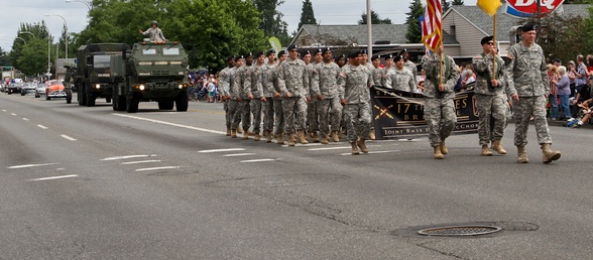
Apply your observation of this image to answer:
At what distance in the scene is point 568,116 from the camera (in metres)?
26.3

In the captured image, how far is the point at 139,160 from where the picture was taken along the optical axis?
57.5 feet

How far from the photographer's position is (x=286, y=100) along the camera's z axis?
2020 cm

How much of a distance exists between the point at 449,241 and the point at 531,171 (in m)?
5.20

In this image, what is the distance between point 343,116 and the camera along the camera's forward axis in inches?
807

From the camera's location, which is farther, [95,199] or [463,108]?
[463,108]

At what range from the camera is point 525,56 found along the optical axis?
14.3 meters

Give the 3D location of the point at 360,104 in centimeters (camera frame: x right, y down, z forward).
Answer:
(109, -44, 1723)

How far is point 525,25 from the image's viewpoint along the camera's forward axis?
14.0 metres

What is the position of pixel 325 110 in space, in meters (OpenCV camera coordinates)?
(0.56, -0.38, 19.74)

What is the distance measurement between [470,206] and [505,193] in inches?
36.9

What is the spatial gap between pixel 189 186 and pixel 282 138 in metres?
7.76

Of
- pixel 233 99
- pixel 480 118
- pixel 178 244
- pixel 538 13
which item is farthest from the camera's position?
pixel 538 13

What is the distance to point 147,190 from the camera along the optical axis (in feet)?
41.7

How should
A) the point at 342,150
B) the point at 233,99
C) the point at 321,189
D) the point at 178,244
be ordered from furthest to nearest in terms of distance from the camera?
the point at 233,99, the point at 342,150, the point at 321,189, the point at 178,244

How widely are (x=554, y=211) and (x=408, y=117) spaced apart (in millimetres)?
8529

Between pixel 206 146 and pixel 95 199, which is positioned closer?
pixel 95 199

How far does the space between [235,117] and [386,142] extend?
423cm

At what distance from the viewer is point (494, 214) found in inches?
376

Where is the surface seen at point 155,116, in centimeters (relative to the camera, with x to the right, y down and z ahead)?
(-505, -49, 3662)

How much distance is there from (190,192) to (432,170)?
11.2 feet

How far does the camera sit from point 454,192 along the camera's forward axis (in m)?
11.2

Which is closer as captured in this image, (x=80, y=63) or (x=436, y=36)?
(x=436, y=36)
